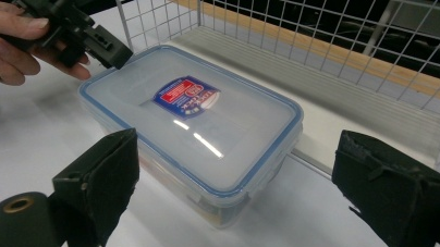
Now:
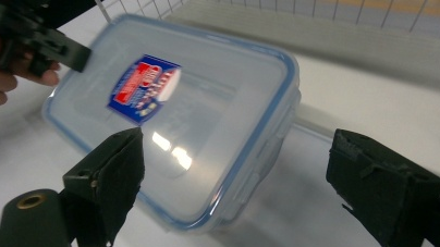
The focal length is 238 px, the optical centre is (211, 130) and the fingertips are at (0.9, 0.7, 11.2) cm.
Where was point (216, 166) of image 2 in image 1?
[242, 163]
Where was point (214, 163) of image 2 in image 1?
[240, 160]
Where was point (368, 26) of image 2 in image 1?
[347, 81]
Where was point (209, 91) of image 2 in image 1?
[237, 115]
